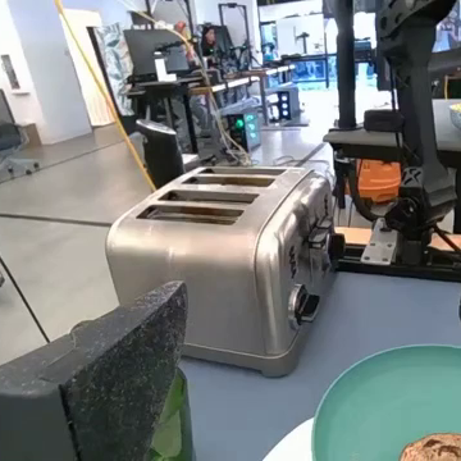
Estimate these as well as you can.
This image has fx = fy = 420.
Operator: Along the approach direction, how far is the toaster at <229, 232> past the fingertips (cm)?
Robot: 34.5
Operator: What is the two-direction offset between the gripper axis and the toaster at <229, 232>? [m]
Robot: left 0.081 / down 0.102
